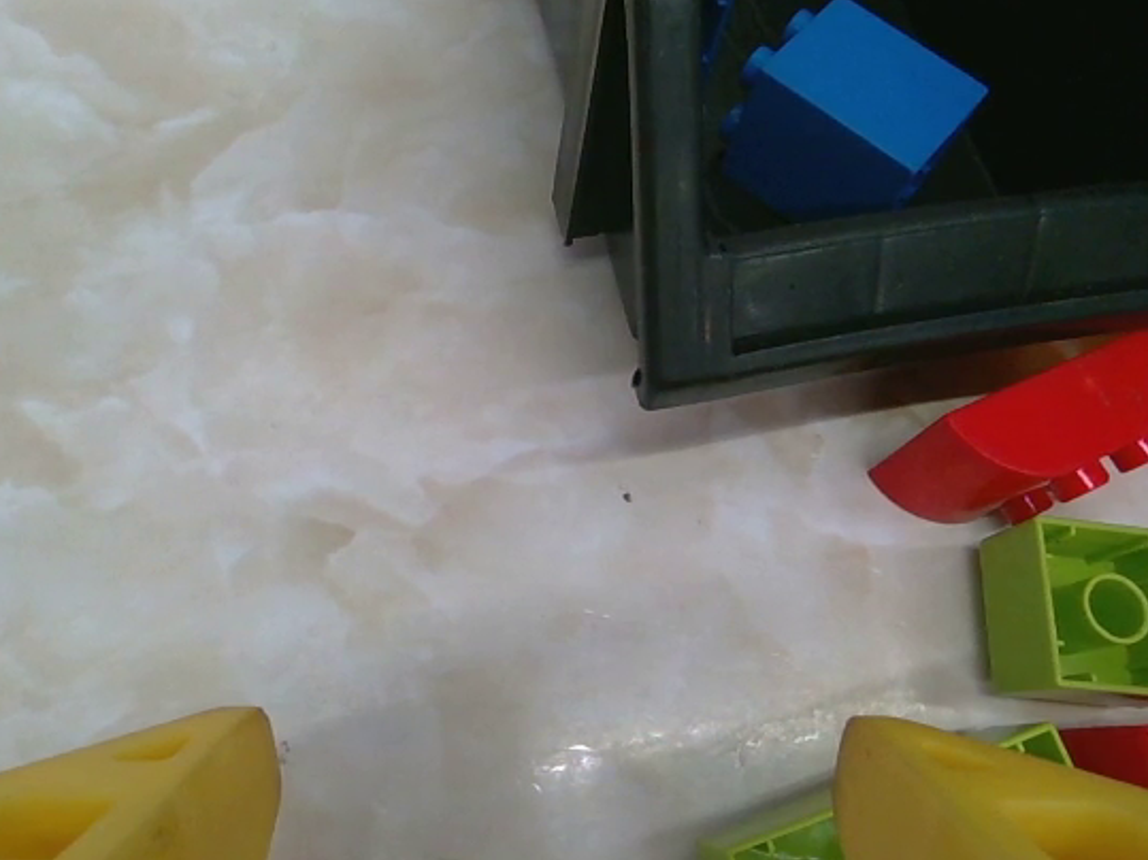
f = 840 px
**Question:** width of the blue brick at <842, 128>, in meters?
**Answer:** Approx. 0.042 meters.

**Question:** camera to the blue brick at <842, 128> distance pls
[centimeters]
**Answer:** Approx. 16.7 centimeters.

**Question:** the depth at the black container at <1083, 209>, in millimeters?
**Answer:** Approx. 150 millimeters.

